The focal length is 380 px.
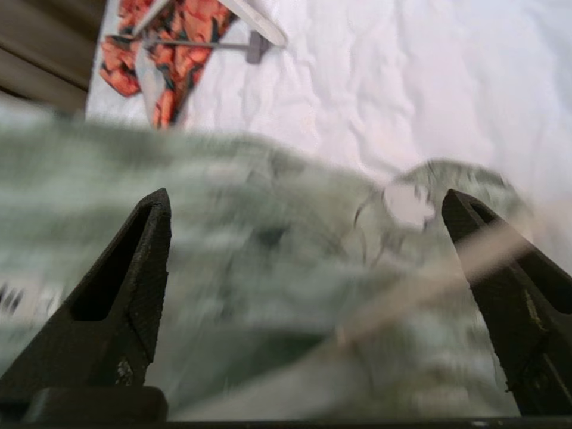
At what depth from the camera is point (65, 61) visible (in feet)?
4.563

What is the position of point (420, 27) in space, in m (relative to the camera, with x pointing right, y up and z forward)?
(0.130, 0.182, 0.372)

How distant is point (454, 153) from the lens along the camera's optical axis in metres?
0.324

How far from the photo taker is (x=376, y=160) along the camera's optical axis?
37.4 centimetres

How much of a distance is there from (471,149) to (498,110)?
3.6 cm

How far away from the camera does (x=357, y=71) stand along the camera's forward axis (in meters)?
0.416

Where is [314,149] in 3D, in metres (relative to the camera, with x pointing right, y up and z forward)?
(0.032, 0.073, 0.431)

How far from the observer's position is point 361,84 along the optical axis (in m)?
0.409

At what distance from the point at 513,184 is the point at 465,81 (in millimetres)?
101

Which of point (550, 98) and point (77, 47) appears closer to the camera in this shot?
point (550, 98)

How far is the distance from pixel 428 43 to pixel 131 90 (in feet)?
2.256

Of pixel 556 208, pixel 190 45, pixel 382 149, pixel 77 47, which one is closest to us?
pixel 556 208

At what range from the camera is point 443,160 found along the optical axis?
0.329 metres

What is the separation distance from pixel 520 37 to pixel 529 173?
0.375ft

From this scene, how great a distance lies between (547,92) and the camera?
0.937 feet

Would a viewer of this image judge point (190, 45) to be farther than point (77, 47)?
No

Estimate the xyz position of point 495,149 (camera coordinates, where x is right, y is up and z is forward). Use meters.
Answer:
(0.165, 0.051, 0.303)

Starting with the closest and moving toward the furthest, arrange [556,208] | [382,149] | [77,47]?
[556,208], [382,149], [77,47]

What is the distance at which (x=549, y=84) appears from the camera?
0.939 ft

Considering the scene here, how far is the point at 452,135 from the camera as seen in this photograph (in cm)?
32.9

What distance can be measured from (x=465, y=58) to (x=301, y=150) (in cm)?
18.9

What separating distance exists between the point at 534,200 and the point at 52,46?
62.49 inches
